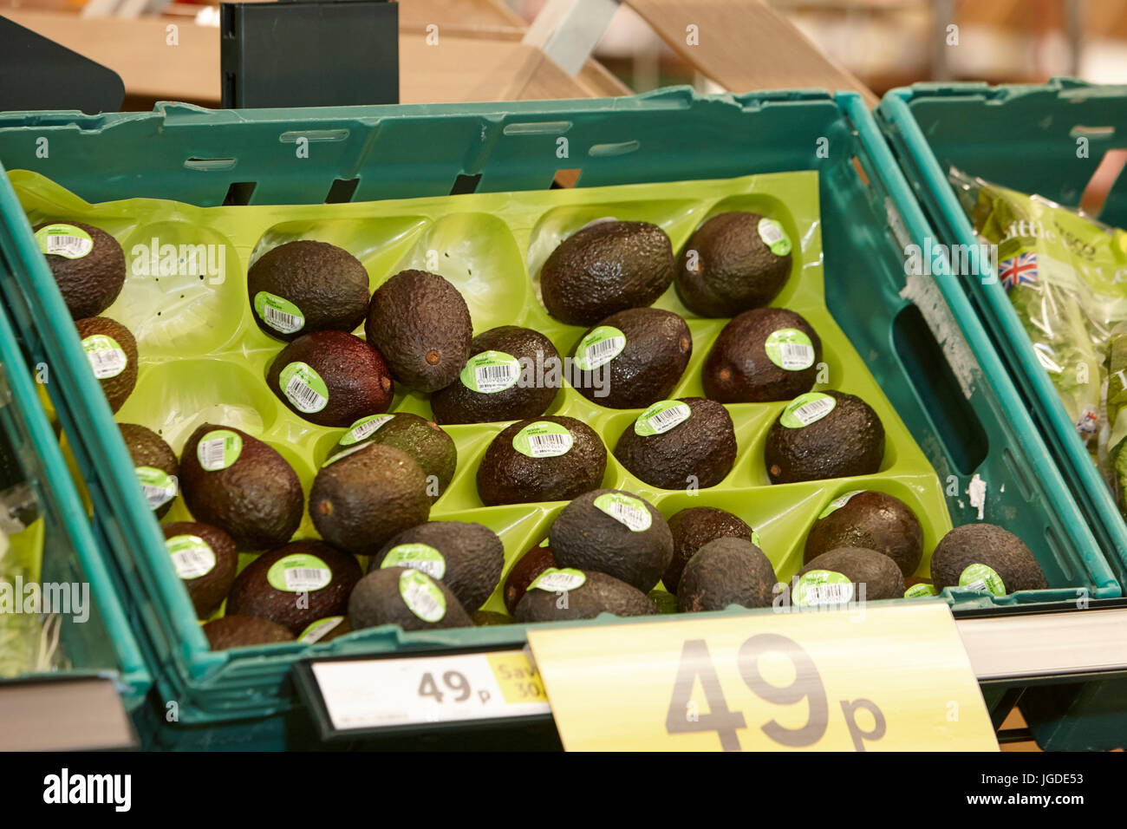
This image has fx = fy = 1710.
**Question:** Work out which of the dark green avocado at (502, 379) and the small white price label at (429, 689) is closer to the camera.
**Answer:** small white price label

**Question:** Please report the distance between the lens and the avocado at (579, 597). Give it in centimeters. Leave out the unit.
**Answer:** 113.7

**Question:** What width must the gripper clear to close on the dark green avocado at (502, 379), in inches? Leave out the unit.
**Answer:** 3.0

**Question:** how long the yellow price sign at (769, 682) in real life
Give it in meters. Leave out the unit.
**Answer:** 0.265

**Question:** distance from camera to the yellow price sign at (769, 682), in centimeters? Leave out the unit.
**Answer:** 105.0

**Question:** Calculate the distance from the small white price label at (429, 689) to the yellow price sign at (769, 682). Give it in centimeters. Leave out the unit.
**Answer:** 21.0

